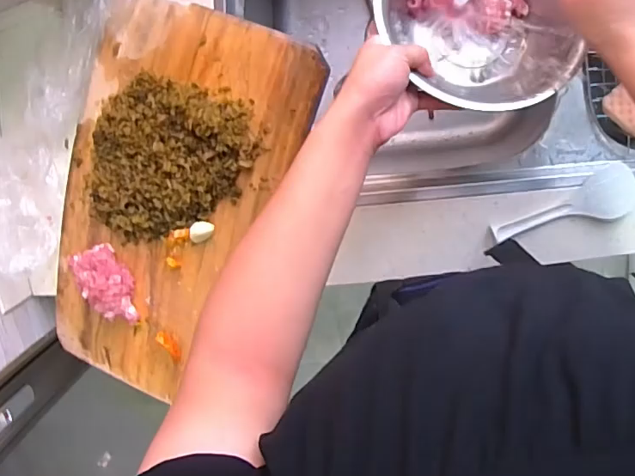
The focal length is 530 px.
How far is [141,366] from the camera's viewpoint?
2.454 ft

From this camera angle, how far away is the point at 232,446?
289mm

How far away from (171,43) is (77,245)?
316 mm

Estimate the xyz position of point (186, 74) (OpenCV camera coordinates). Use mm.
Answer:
(-167, -187, 606)

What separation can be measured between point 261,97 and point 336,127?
21.3cm

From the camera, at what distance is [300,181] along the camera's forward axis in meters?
0.41

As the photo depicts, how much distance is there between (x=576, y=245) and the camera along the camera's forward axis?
599mm

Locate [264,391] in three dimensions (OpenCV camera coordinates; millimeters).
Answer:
(-42, 105, 359)

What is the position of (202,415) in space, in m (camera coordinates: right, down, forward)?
(-0.079, 0.111, 0.320)

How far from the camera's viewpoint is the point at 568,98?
57.9 centimetres

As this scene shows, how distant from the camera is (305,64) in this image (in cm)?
57.5

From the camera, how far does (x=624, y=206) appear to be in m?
0.58

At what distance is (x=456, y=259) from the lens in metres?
0.63

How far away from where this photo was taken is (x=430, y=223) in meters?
0.64

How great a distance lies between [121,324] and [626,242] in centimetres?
70.5
